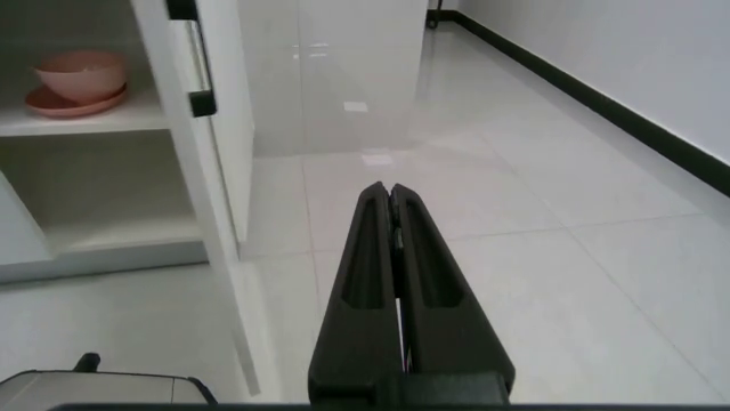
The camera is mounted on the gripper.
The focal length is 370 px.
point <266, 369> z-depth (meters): 0.731
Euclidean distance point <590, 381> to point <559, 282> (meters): 0.247
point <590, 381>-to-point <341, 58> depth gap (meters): 0.439
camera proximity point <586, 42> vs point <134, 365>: point <134, 365>
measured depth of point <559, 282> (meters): 0.924
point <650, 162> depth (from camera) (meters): 1.346
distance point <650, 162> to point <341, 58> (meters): 1.166
